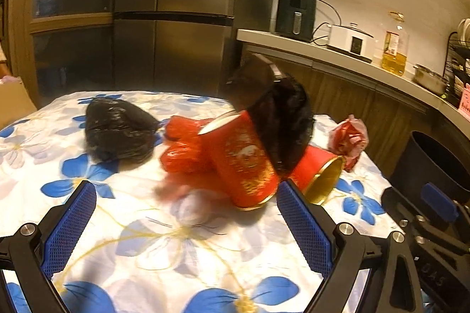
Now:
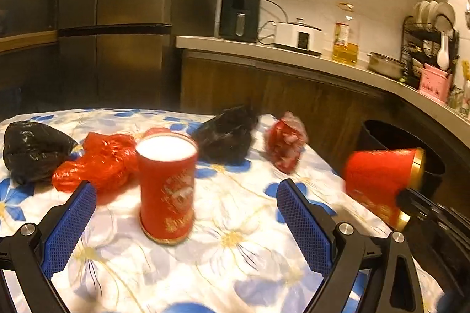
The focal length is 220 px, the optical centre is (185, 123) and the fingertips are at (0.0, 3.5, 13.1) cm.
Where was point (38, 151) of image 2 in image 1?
[131, 128]
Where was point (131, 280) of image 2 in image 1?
[228, 257]
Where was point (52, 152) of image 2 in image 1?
[143, 131]
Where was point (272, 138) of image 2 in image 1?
[337, 137]
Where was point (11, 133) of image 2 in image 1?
[96, 108]
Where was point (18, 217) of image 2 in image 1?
[105, 195]
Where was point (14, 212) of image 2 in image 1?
[101, 189]
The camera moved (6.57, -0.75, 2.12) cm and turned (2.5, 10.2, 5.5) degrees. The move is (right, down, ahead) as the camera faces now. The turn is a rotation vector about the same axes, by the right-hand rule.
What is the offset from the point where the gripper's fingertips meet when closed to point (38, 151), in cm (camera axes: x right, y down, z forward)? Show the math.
Match in image 1: (131, 128)
Lens distortion: too large to triangulate
Depth by eye ≈ 21.2 cm
Right of the camera ≈ -17.0 cm
Down from the camera ≈ 3.3 cm
From the fingertips = (right, down, depth) - fingertips = (-17.0, 3.3, 21.2) - (0.0, 3.5, 13.1) = (-17.0, -0.2, 8.1) cm
Is that point where the fingertips would close? no
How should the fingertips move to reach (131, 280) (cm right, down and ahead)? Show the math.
Match in image 1: (228, 257)
Lens distortion: too large to triangulate
Depth by eye ≈ 14.3 cm
Right of the camera ≈ -4.5 cm
Down from the camera ≈ 13.0 cm
From the fingertips = (right, down, depth) - fingertips = (-4.5, 13.0, 14.3) - (0.0, 3.5, 13.1) = (-4.5, 9.5, 1.2) cm
Is that point where the fingertips would close? no
